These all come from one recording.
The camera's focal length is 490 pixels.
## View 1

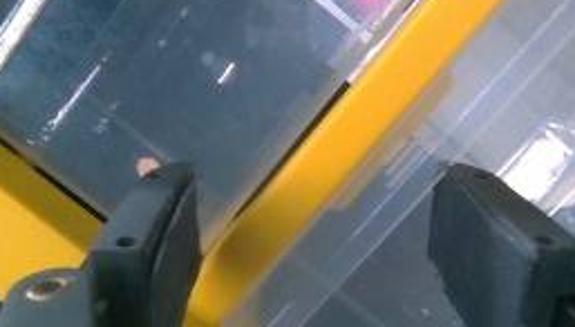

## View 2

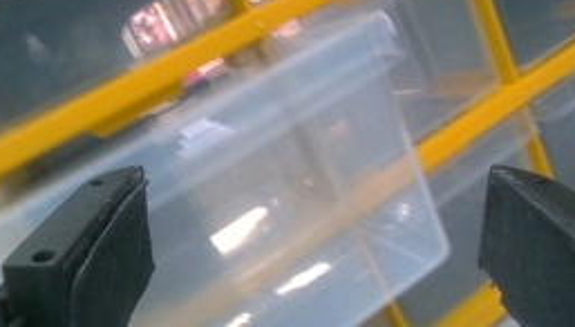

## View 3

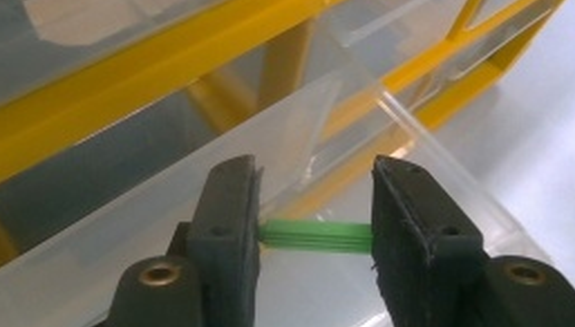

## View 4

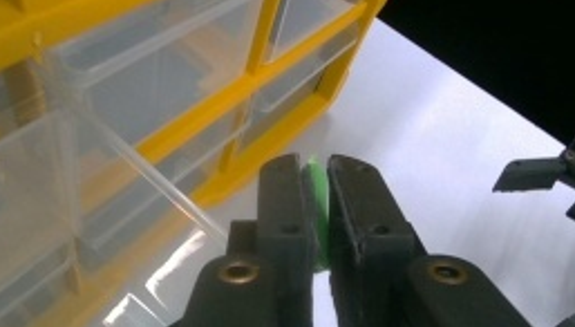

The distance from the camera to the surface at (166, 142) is two hundred twenty-four millimetres.
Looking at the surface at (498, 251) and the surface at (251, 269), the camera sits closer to the surface at (251, 269).
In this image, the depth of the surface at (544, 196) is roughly four hundred forty-four millimetres.
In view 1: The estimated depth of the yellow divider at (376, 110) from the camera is one hundred five millimetres.
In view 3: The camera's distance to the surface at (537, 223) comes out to three hundred fifty-seven millimetres.
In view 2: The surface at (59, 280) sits sixty-two millimetres from the camera.
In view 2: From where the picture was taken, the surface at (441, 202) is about two hundred forty-three millimetres away.
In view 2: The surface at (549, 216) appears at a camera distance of eighty-three millimetres.
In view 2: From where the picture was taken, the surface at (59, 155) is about one hundred eighty-one millimetres away.
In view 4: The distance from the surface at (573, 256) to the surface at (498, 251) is seventy-four millimetres.
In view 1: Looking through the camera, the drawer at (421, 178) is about ninety-seven millimetres away.
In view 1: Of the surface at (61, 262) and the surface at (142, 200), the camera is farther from the surface at (61, 262).
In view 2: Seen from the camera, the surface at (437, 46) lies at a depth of two hundred forty-eight millimetres.
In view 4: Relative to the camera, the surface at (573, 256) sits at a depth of four hundred thirteen millimetres.
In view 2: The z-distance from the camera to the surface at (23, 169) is one hundred seventy-nine millimetres.
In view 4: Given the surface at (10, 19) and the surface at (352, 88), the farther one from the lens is the surface at (352, 88).
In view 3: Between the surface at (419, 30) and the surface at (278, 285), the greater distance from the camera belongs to the surface at (278, 285).
